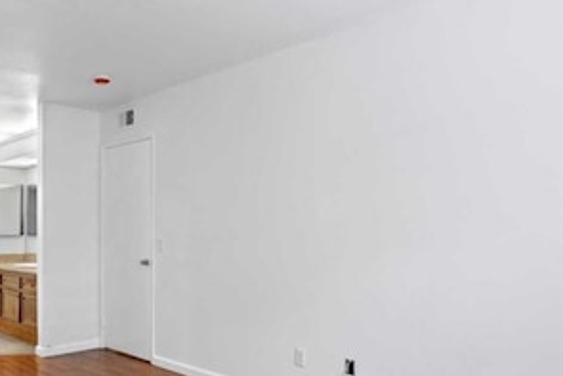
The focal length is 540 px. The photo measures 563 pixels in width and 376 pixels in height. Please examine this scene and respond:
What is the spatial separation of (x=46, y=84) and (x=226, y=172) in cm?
170

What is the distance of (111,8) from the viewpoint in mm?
2970

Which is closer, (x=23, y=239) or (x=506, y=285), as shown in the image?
(x=506, y=285)

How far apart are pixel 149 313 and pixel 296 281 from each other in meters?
1.69

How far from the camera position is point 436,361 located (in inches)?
123

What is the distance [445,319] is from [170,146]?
2604mm

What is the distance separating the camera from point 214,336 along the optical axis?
417cm

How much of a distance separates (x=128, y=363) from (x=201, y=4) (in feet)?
10.4

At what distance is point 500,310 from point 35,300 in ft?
14.0

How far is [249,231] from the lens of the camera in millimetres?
4006

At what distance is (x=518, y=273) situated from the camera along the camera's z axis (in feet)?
9.62

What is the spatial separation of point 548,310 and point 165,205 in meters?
2.92

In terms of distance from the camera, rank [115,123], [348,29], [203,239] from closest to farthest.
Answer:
[348,29] < [203,239] < [115,123]

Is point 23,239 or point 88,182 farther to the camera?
point 23,239

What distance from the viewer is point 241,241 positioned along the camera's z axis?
13.3 feet

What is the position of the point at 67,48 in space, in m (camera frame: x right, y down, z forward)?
(-1.45, -0.95, 3.50)

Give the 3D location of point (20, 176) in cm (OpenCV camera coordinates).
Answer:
(-369, -18, 702)

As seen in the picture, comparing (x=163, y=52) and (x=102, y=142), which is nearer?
(x=163, y=52)

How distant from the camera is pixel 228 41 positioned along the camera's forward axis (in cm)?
364

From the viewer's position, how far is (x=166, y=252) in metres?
4.59

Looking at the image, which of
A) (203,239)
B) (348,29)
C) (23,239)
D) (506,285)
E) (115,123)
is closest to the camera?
(506,285)

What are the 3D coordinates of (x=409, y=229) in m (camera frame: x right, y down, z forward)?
(0.68, 0.25, 3.28)

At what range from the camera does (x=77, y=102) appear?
195 inches
